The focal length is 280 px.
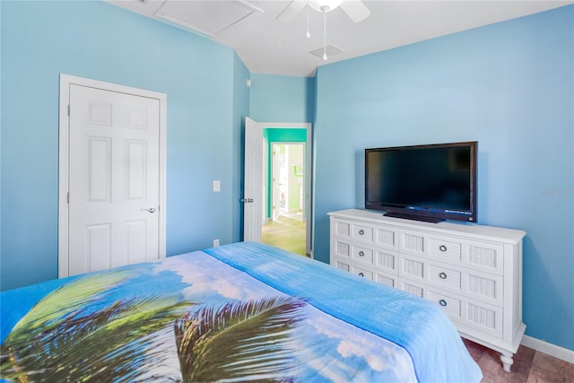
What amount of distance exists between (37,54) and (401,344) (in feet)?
9.78

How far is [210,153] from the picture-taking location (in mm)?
3162

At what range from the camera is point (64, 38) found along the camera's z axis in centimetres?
222

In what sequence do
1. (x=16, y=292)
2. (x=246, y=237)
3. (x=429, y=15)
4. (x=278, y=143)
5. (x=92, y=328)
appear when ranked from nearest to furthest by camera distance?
(x=92, y=328) < (x=16, y=292) < (x=429, y=15) < (x=246, y=237) < (x=278, y=143)

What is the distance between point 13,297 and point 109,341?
67cm

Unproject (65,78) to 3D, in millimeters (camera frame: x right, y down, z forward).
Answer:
(-1768, -900, 2234)

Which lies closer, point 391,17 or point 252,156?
point 391,17

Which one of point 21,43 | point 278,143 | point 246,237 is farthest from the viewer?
point 278,143

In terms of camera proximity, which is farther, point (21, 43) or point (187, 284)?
point (21, 43)

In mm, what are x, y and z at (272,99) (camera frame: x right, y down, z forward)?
(-217, -1354, 4109)

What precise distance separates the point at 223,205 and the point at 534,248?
2961 mm

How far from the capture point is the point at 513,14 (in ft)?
7.59

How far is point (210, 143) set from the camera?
124 inches

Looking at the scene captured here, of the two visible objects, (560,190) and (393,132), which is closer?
(560,190)

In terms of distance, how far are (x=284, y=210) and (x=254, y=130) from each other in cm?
540

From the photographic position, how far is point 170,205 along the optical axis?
9.45ft

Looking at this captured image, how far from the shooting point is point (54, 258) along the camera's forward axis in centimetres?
224

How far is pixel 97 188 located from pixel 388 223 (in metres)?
2.58

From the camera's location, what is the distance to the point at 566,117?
2.14 metres

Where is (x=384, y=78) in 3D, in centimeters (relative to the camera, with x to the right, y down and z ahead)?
(108, -125, 311)

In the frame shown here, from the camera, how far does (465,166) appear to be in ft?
7.75

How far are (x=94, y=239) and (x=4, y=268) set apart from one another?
567mm

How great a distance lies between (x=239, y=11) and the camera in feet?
8.09
